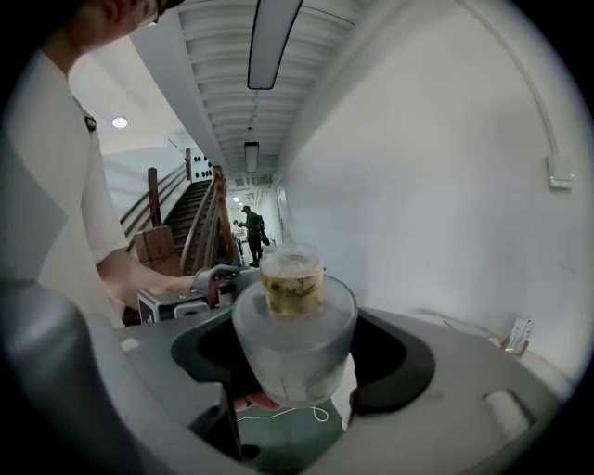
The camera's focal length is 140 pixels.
Pixel (308, 139) appears at a camera distance of 4.8 feet.
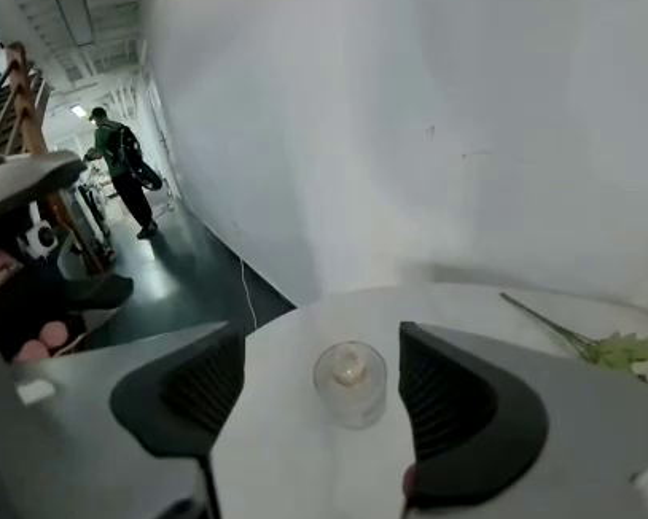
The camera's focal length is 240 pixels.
Pixel (452, 102) appears at a camera distance of 0.9 feet.
